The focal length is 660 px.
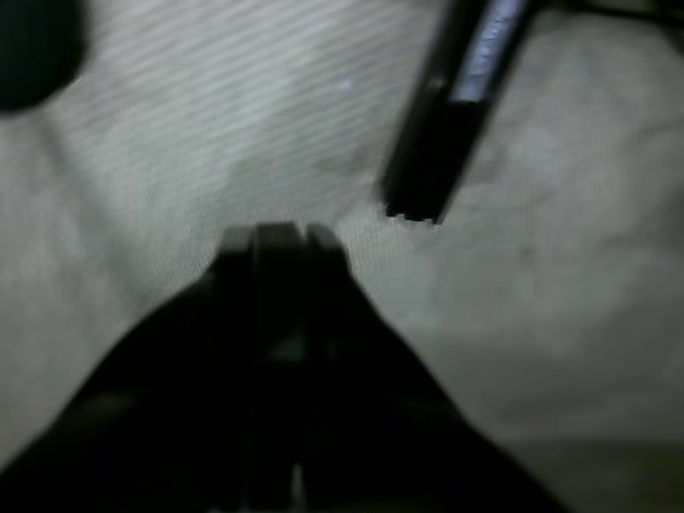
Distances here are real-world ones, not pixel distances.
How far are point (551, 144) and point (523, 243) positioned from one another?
0.107 feet

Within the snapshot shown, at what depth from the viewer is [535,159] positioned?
19.5 cm

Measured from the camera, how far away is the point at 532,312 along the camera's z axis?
22.5cm

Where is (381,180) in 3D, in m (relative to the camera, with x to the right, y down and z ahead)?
(0.011, -0.022, 0.198)

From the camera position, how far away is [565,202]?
7.97 inches

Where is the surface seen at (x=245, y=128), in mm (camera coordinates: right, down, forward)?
(-28, -36, 188)

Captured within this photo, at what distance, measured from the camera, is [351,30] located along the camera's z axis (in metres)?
0.171

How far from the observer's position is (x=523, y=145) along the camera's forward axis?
19.2 centimetres

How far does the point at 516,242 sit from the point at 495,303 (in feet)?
0.079

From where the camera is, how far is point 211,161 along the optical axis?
19.4cm

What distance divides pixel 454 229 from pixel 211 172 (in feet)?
0.250

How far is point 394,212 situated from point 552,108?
5.2 centimetres

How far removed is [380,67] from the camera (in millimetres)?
177

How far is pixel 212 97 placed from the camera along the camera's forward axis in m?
0.183

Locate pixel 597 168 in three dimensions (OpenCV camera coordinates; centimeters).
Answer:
(7.1, -2.4, 19.6)

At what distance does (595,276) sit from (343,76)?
0.103 m

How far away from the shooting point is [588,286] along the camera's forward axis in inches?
8.62

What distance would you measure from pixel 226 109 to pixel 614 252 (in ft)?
0.409
